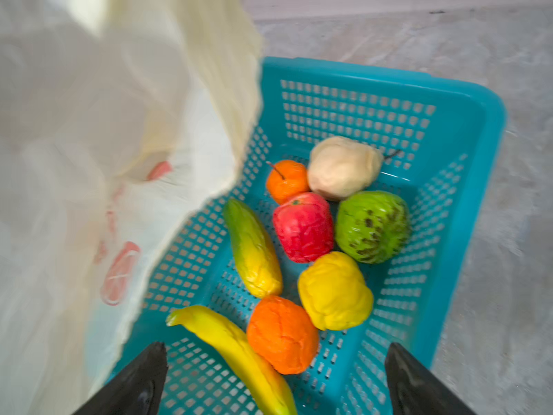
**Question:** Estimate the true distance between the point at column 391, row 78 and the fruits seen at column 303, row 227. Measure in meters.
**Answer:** 0.155 meters.

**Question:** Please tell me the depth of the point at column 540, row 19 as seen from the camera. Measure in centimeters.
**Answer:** 32.3 centimeters.

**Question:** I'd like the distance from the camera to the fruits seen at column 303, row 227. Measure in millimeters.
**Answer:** 231 millimeters.

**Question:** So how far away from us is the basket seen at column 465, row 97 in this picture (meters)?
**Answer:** 0.200 meters.

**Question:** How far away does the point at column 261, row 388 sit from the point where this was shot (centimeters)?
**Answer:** 21.8 centimeters.

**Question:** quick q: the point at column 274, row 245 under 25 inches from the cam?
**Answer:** Yep.

